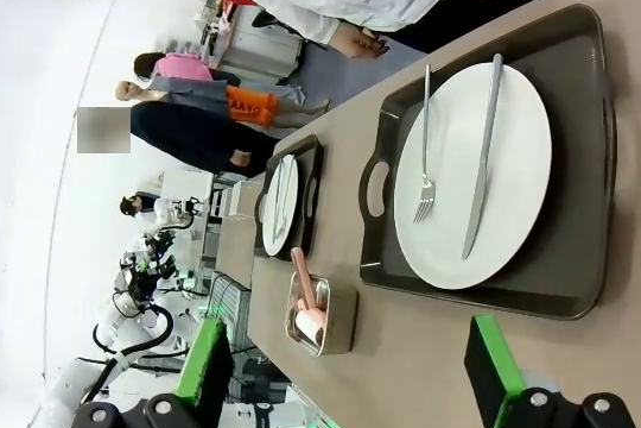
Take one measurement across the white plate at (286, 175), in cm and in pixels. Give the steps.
Physical size ≈ 25.5 cm
Edges: (272, 255), (288, 155)
Size in pixels = √((288 - 272)² + (255 - 155)²) = 101 px
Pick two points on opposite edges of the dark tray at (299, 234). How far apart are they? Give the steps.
Physical size ≈ 28.4 cm
Edges: (278, 258), (295, 144)
Size in pixels = √((295 - 278)² + (258 - 144)²) = 115 px
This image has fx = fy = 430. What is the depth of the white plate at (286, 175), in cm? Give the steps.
Distance = focal length × physical size / size in pixels = 430 × 25.5 / 101 = 108.6 cm
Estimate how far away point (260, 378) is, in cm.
254.5
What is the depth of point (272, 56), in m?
4.061
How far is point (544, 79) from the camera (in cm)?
40.3
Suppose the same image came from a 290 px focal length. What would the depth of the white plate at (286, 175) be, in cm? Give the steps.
Distance = focal length × physical size / size in pixels = 290 × 25.5 / 101 = 73.2 cm
